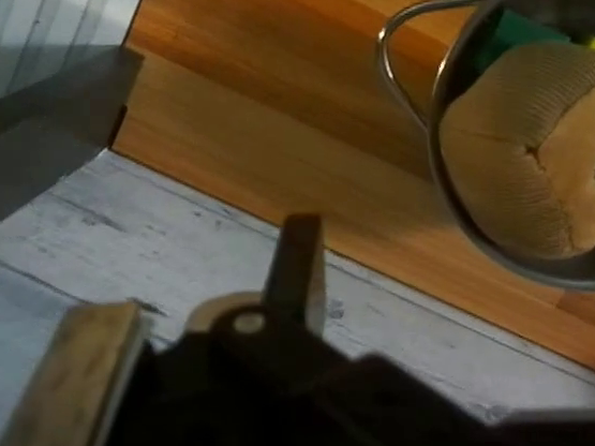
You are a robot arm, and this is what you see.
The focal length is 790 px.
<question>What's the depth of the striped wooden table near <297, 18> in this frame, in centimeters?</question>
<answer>It's about 35.9 centimeters away.</answer>
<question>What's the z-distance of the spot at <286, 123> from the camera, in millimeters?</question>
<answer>I'd say 377 millimeters.</answer>
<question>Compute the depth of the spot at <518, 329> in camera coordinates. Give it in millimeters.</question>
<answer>I'd estimate 399 millimeters.</answer>
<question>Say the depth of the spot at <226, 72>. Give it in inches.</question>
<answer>About 14.6 inches.</answer>
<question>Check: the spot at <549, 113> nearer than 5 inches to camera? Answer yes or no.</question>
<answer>No.</answer>
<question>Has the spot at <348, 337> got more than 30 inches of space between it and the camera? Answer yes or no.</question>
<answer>No.</answer>
